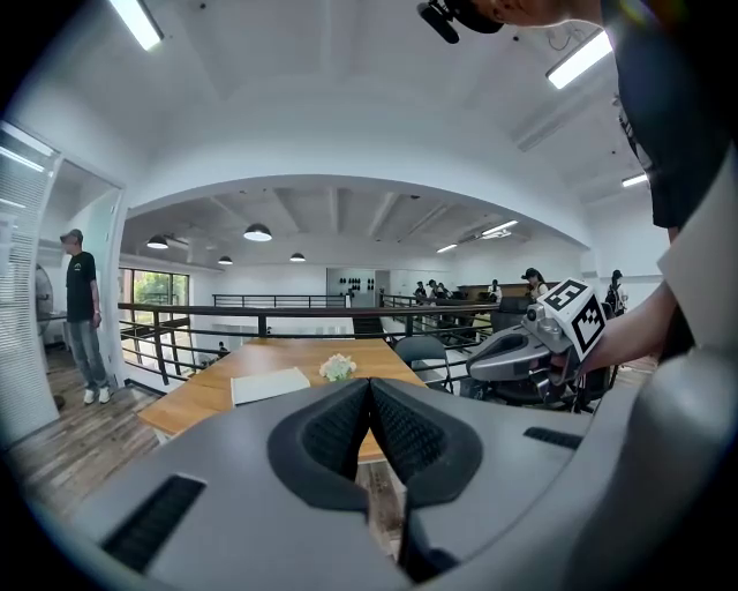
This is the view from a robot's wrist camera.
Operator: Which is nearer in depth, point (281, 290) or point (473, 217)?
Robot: Point (473, 217).
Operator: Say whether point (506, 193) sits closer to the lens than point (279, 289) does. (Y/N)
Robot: Y.
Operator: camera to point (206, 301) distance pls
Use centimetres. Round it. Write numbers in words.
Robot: Five hundred fifty centimetres.
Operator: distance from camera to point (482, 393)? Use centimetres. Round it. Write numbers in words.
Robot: One hundred forty-eight centimetres.
